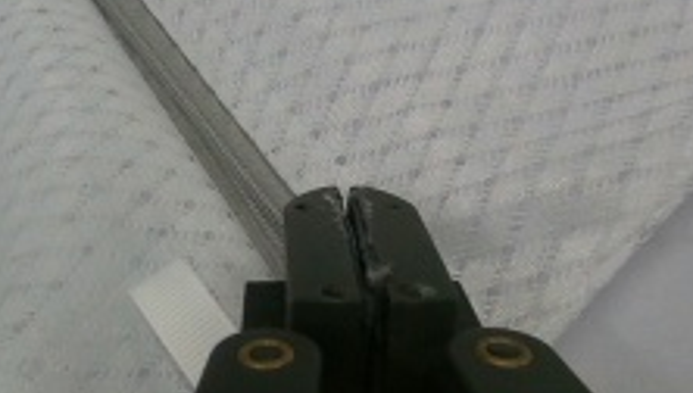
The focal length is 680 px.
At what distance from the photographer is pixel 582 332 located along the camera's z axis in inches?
3.87

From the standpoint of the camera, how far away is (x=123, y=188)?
0.337 ft

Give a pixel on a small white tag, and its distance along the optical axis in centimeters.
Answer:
(179, 316), 8.5 centimeters

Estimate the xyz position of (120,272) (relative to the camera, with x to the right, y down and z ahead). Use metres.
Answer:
(-0.033, 0.011, 0.096)

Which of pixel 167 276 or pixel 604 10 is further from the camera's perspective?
pixel 604 10

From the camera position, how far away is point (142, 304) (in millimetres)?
86

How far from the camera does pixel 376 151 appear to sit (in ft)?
0.346

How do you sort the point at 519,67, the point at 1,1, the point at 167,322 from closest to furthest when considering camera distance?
the point at 167,322 → the point at 519,67 → the point at 1,1

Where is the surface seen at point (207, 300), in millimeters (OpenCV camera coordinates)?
(-18, 14, 87)

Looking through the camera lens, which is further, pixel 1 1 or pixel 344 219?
pixel 1 1

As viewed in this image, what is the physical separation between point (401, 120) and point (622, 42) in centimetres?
3.8

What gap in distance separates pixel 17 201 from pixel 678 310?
10.4 cm

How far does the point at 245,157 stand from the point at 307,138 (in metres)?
0.011

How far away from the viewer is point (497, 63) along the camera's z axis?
0.113 metres

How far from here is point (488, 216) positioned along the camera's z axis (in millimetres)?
98

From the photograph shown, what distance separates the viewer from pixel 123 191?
102mm

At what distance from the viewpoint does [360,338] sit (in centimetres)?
7.3

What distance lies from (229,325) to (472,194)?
4.0 centimetres
